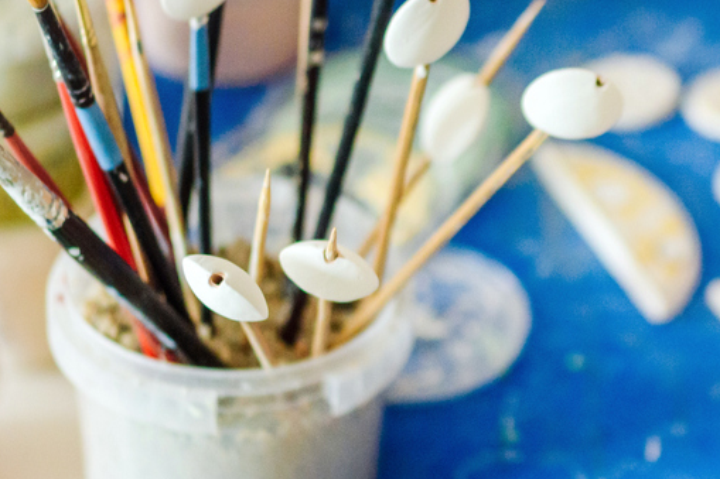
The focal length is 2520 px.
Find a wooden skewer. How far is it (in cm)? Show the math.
Position in the image: (444, 233)
Edges: (341, 339), (543, 132)
Apparent span = √((543 − 341)² + (339 − 132)²) = 289 px
Physical span ≈ 9.3 cm
Depth = focal length × physical span ÷ apparent span = 2520 × 9.3 ÷ 289 = 81.1 cm
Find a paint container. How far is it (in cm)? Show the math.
Position in the image: (225, 423)
Edges: (79, 409), (375, 434)
Apparent span = √((375 − 79)² + (434 − 409)²) = 297 px
Physical span ≈ 9.9 cm
Depth = focal length × physical span ÷ apparent span = 2520 × 9.9 ÷ 297 = 84.0 cm
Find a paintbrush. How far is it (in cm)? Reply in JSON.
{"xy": [217, 16], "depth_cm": 81.9}
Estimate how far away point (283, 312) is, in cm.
85.6
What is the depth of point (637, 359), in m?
0.965
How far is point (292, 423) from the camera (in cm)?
83.2
